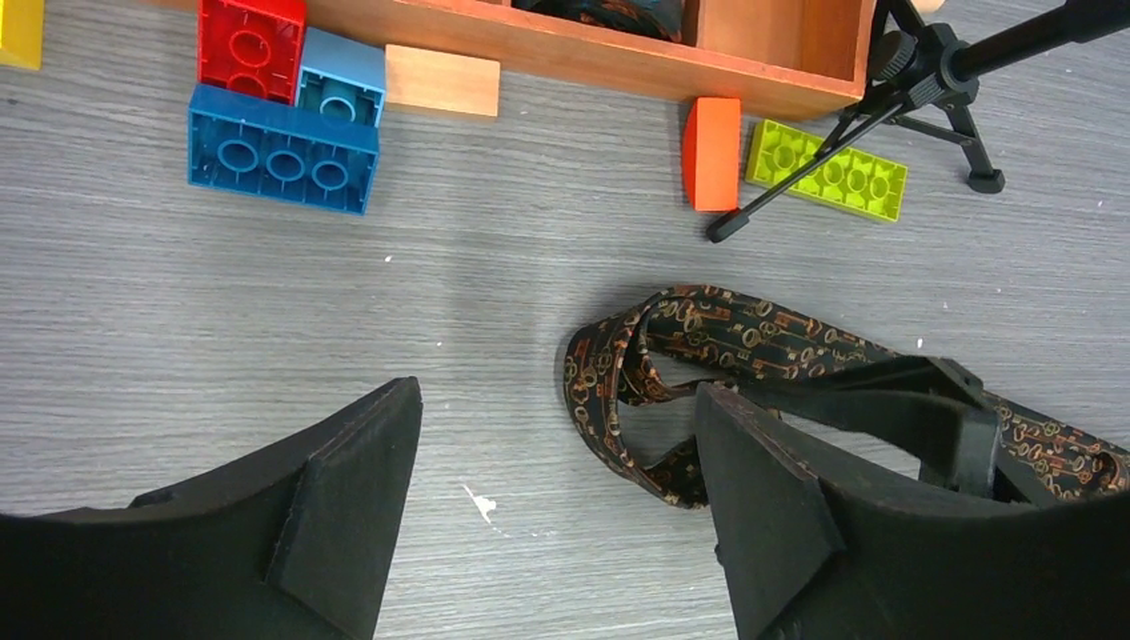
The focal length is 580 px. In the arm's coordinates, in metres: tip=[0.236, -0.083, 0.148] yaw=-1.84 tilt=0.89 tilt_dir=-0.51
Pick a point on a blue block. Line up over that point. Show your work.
Blue block: at (280, 152)
Going straight down, the gripper lands at: (479, 354)
Offset right in the picture ≈ -0.080 m
Offset up in the picture ≈ 0.080 m
Picture right, in the arm's axes = (cos(yaw), sin(yaw)) = (cos(-1.84), sin(-1.84)) = (-0.266, -0.964)
Picture up, in the arm's axes = (-sin(yaw), cos(yaw)) = (0.964, -0.266)
Move = offset right * picture right + offset up * picture up = -0.080 * (-0.266, -0.964) + 0.080 * (0.964, -0.266) = (0.098, 0.056) m
Target = tip + move = (0.236, -0.083) + (0.098, 0.056) = (0.334, -0.027) m
Length of the move = sqrt(0.098^2 + 0.056^2) = 0.113 m
Already lined up (within 0.02 m)? 0.113 >= 0.02, so no
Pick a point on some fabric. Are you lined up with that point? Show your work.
Fabric: at (724, 330)
Going straight down, the gripper lands at: (479, 354)
Offset right in the picture ≈ 0.124 m
Offset up in the picture ≈ 0.010 m
Picture right, in the arm's axes = (cos(yaw), sin(yaw)) = (cos(-1.84), sin(-1.84)) = (-0.266, -0.964)
Picture up, in the arm's axes = (-sin(yaw), cos(yaw)) = (0.964, -0.266)
Move = offset right * picture right + offset up * picture up = 0.124 * (-0.266, -0.964) + 0.010 * (0.964, -0.266) = (-0.023, -0.122) m
Target = tip + move = (0.236, -0.083) + (-0.023, -0.122) = (0.213, -0.205) m
Length of the move = sqrt((-0.023)^2 + (-0.122)^2) = 0.124 m
Lined up (within 0.02 m)? 0.124 >= 0.02, so no
